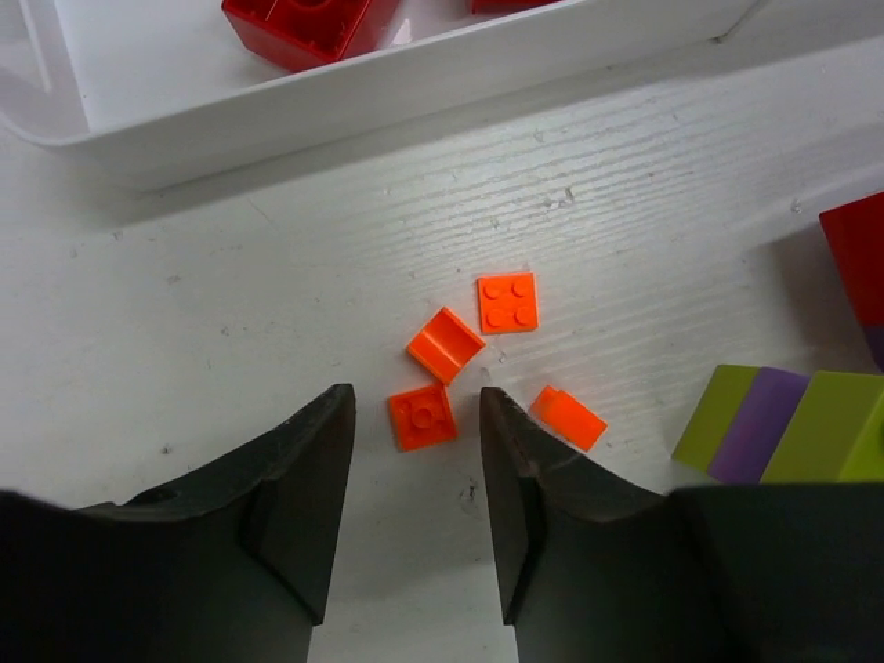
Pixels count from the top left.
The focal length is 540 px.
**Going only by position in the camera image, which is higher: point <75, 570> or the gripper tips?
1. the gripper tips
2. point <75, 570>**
1. the gripper tips

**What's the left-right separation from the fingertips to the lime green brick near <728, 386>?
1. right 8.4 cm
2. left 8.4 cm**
1. right 8.4 cm

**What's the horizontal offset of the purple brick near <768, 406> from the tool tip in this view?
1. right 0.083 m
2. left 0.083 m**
1. right 0.083 m

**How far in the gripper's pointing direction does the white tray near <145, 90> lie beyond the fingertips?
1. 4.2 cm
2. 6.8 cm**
2. 6.8 cm

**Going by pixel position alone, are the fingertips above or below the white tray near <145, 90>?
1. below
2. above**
1. below

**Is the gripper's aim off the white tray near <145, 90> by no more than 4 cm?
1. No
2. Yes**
1. No

